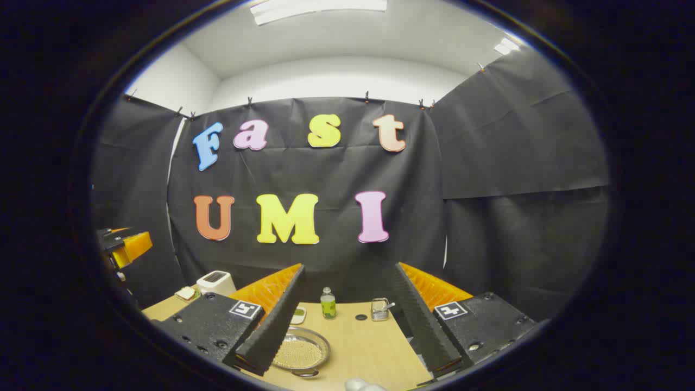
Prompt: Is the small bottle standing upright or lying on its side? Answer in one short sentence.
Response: The small bottle is standing upright.

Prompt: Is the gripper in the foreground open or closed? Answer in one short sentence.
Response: The gripper is open.

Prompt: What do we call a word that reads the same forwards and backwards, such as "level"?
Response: A palindrome

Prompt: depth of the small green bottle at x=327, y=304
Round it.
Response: 22 in

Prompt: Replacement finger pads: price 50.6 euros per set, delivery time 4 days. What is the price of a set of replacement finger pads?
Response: 50.6 euros per set

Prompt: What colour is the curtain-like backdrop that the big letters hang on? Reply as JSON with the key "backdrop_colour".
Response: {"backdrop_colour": "black"}

